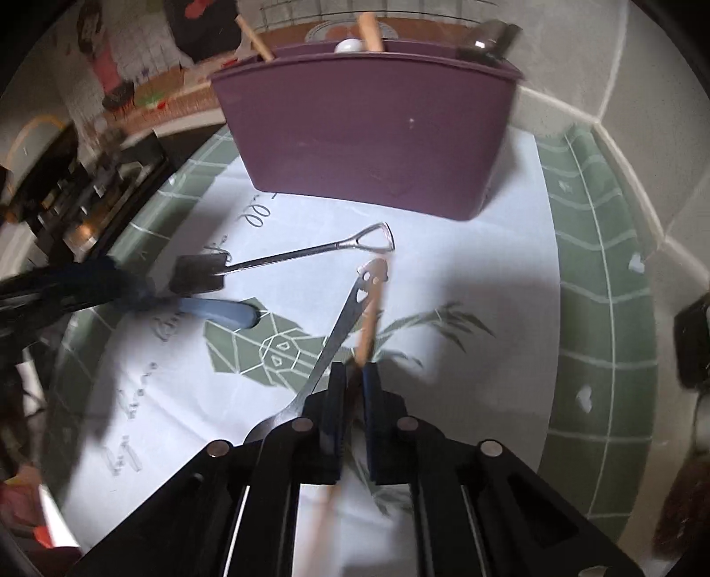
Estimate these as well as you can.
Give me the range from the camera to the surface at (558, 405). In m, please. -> Around 0.111 m.
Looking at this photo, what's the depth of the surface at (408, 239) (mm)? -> About 168 mm from the camera.
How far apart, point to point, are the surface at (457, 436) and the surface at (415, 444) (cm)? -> They're about 5.8 cm apart.
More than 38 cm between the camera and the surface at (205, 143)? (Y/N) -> N
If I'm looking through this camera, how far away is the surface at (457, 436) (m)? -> It's 0.113 m away.
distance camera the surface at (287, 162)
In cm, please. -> That's 16.8 cm.
